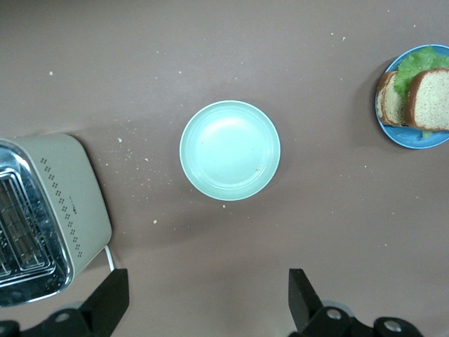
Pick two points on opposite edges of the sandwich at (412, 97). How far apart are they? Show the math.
Real size ~ 14.3 cm
Opposite edges: (412, 53), (412, 127)
Apparent size = 127 - 53 = 74 px
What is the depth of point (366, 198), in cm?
59.1
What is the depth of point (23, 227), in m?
0.40
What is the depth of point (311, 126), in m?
0.56
